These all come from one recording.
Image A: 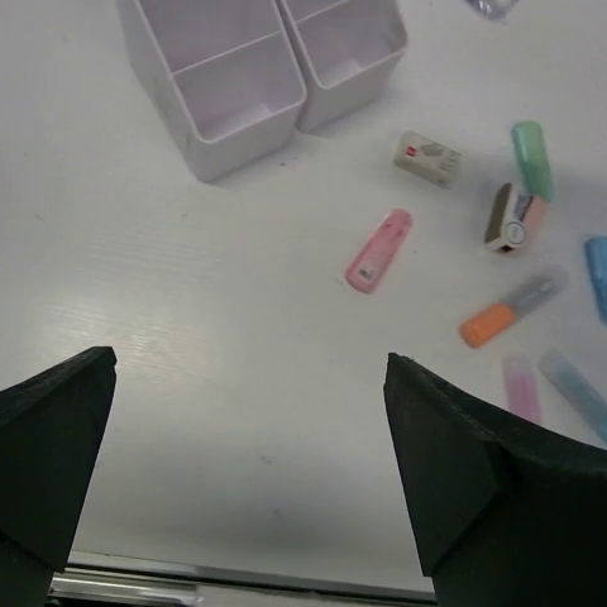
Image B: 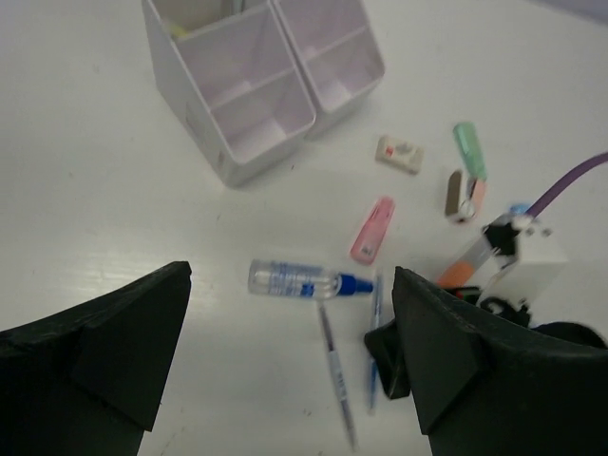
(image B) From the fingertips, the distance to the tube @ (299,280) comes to 220 mm.
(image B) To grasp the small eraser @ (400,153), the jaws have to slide right.
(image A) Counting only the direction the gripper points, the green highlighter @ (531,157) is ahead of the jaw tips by 333 mm.
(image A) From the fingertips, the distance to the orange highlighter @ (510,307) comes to 362 mm.
